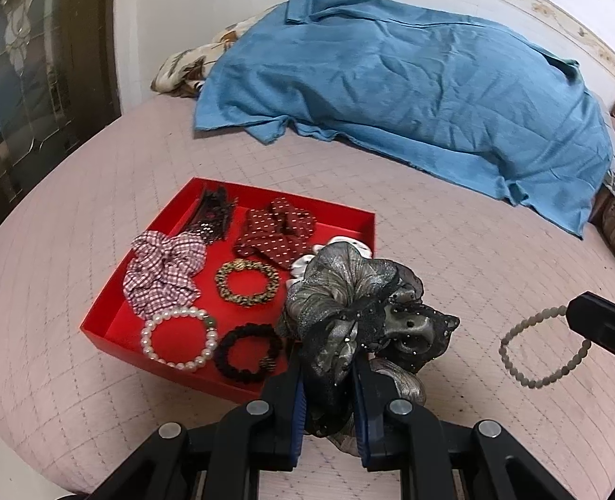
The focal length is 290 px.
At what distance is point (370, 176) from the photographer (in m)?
0.468

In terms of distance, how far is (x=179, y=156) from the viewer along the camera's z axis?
0.457m

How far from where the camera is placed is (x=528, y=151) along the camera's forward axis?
467 millimetres

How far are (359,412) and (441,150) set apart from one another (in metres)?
0.578

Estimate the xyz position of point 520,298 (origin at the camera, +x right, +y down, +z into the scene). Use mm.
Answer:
(291, 61, 314)

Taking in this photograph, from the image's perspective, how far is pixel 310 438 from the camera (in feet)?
0.600

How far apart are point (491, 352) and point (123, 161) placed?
0.639 metres

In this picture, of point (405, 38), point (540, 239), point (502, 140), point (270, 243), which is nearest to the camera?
point (270, 243)

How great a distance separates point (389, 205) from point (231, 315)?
28.1 cm

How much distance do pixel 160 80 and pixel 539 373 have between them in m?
1.033

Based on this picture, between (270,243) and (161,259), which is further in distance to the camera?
(270,243)

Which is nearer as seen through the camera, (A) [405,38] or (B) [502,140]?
(B) [502,140]

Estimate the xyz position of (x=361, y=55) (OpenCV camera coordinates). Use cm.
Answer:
(10.6, -42.2, 51.6)

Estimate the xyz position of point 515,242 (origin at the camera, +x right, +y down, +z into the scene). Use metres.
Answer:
(0.351, -0.022, 0.401)

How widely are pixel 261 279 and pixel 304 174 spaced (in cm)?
22.6

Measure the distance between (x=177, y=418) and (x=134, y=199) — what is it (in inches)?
12.36

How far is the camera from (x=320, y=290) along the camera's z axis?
0.413ft

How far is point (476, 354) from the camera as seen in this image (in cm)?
25.1

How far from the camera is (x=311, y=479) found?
0.524 ft

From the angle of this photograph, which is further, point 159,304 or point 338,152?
point 338,152

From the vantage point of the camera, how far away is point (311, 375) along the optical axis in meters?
0.095

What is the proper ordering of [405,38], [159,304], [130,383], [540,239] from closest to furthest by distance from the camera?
1. [130,383]
2. [159,304]
3. [540,239]
4. [405,38]

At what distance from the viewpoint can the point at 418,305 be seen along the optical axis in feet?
0.417
